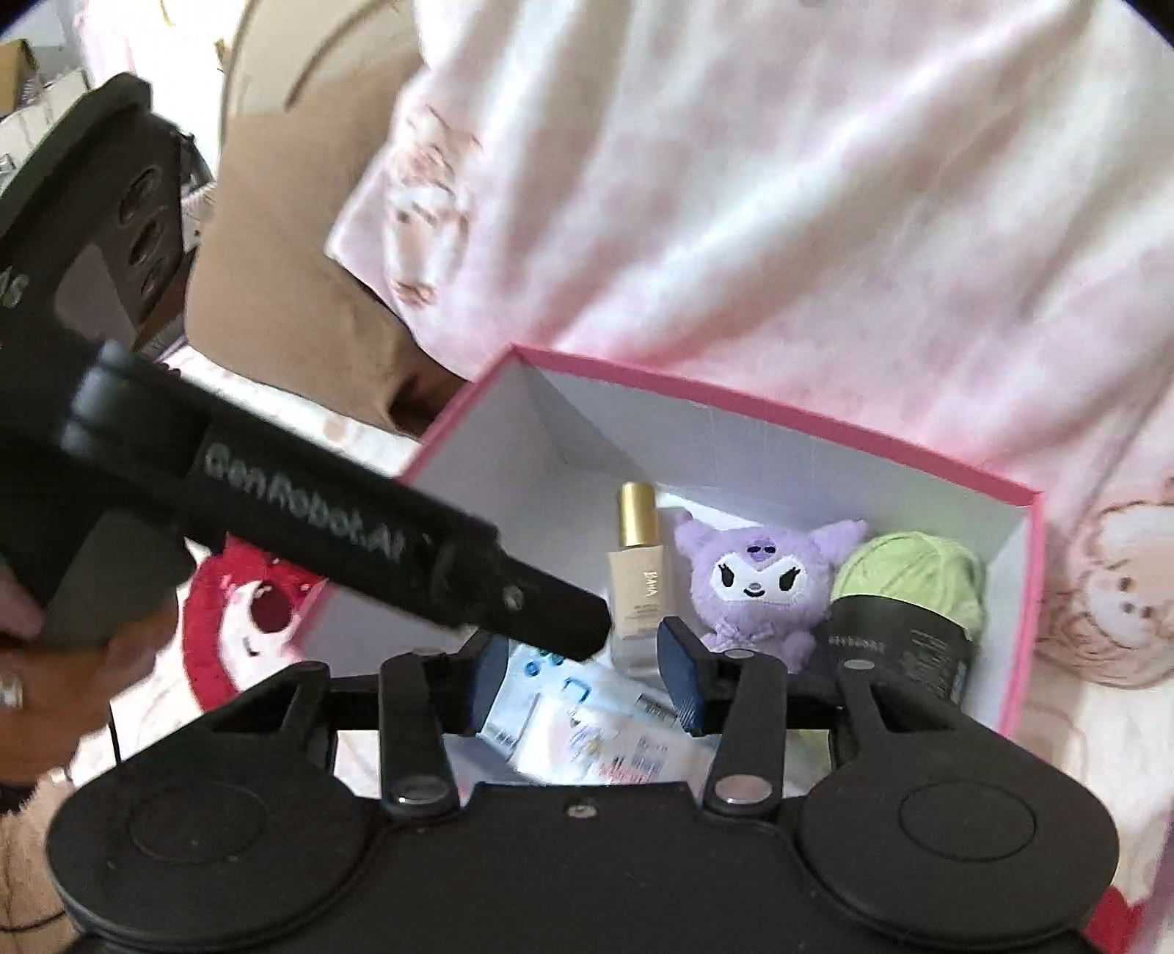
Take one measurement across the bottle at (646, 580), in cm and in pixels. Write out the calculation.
Real size ≈ 3.2 cm
Endpoints: (610, 581), (670, 580)
Size in pixels = √((670 − 610)² + (581 − 580)²) = 60 px
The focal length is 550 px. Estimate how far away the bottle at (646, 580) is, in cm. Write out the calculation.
Distance from the camera = focal length × real size / size in pixels = 550 × 3.2 / 60 = 29.3 cm
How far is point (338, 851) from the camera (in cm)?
4.4
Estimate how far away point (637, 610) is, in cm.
27.7
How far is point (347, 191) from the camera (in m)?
0.373
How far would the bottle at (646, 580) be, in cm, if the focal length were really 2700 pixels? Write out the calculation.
Distance from the camera = focal length × real size / size in pixels = 2700 × 3.2 / 60 = 144.0 cm
